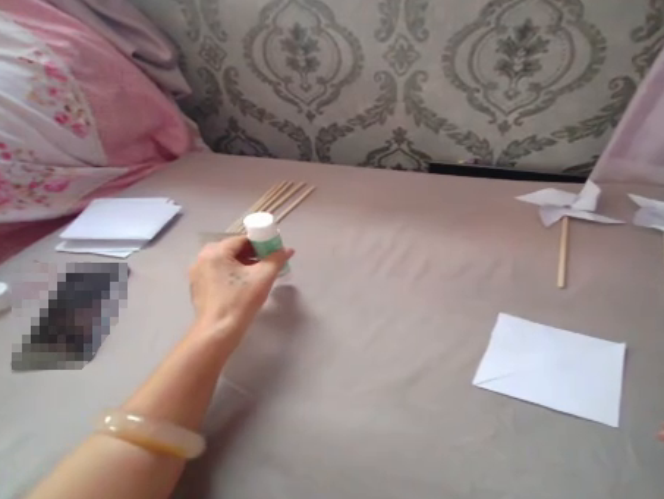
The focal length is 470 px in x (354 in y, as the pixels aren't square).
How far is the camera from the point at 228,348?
0.348 m

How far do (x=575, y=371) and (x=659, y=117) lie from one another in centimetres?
46.1

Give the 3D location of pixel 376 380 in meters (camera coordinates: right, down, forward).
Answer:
(0.036, 0.142, 0.390)

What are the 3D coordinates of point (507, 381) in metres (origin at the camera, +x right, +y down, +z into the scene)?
(0.141, 0.140, 0.382)

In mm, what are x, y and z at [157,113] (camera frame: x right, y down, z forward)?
(-296, -306, 782)

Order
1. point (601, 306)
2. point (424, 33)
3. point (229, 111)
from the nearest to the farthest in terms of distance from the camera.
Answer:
point (601, 306) < point (424, 33) < point (229, 111)

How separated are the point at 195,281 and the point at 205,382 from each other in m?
0.108

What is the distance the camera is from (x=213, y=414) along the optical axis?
1.209 feet

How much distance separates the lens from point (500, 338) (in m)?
0.421

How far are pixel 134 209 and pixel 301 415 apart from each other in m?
0.440

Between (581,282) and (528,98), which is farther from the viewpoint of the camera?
(528,98)

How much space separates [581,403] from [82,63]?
2.615ft

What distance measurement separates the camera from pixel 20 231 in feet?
2.212

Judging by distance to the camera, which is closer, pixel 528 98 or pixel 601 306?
pixel 601 306

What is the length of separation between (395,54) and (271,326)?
597mm

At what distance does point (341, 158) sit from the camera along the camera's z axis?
0.929 m

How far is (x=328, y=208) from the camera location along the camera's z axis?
64.0 cm

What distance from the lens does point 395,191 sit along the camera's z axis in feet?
2.221

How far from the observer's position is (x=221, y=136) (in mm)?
996

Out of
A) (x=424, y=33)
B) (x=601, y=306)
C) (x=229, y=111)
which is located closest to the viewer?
(x=601, y=306)

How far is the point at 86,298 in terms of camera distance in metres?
0.509

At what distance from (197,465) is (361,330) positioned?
0.618 feet

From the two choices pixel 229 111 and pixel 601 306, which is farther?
pixel 229 111
